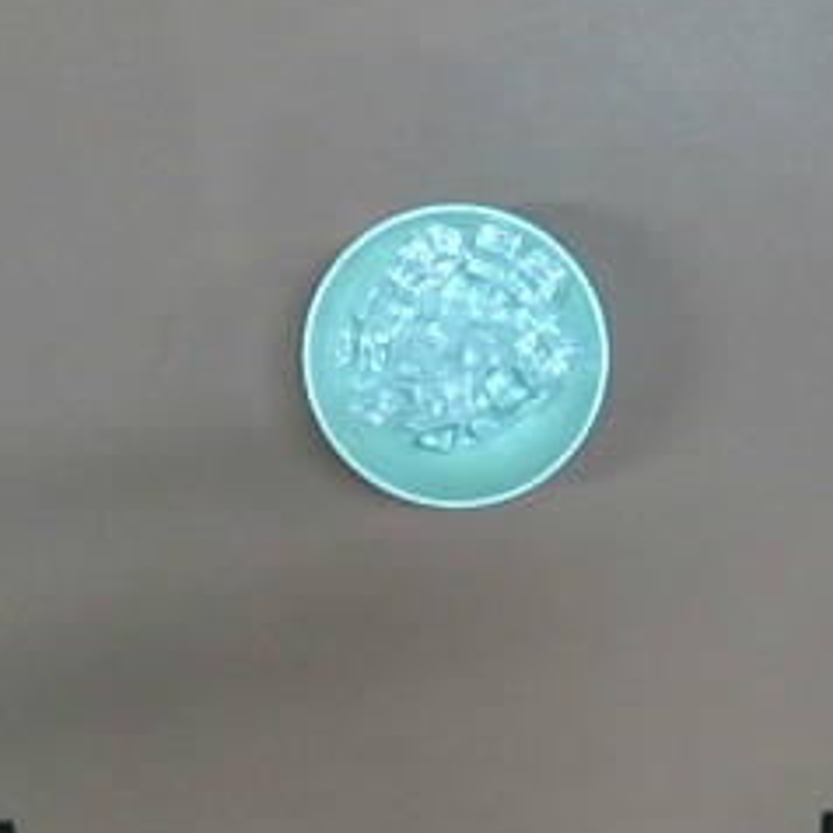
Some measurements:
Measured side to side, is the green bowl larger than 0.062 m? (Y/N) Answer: Y
